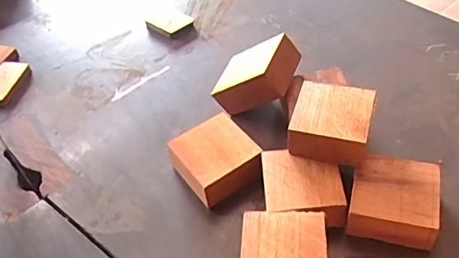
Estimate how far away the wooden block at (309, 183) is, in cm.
35.7
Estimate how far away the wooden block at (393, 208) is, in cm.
34.5
